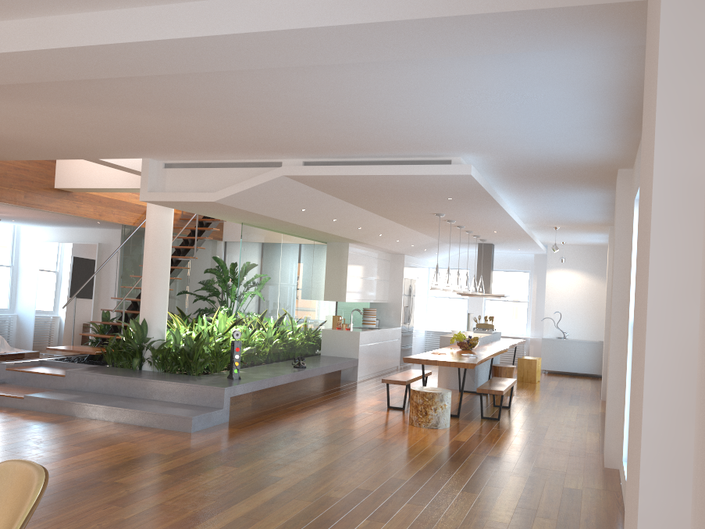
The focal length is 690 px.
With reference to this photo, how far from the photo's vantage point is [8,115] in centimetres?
556

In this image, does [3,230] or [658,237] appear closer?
[658,237]

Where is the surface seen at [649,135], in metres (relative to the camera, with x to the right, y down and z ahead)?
(0.88, -0.38, 2.06)

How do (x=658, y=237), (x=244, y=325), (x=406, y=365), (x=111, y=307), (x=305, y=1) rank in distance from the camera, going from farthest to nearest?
(x=406, y=365)
(x=111, y=307)
(x=244, y=325)
(x=305, y=1)
(x=658, y=237)

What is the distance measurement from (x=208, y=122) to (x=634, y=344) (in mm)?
3947

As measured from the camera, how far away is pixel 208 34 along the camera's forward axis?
3.31 meters

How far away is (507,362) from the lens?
1542 centimetres

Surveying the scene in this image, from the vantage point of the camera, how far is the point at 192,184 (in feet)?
23.3

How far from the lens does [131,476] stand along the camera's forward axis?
16.7ft

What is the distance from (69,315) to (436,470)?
903 cm

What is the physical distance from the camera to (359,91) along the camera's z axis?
435 centimetres

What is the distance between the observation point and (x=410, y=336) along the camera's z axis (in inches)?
566

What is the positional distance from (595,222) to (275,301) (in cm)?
492

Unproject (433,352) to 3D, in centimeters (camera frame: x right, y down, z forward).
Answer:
(107, 117, 913)

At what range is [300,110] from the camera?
490 cm

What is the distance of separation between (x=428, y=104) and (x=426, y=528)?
2712 mm

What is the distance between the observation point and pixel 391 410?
28.4 feet

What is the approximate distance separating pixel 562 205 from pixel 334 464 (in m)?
4.86

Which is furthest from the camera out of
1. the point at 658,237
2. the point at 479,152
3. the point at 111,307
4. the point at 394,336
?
the point at 394,336

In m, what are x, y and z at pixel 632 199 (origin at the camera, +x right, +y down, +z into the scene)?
(2.44, -0.56, 6.04)

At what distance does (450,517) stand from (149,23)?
11.4 ft

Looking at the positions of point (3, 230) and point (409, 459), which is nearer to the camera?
point (409, 459)

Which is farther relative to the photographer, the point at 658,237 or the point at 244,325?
the point at 244,325
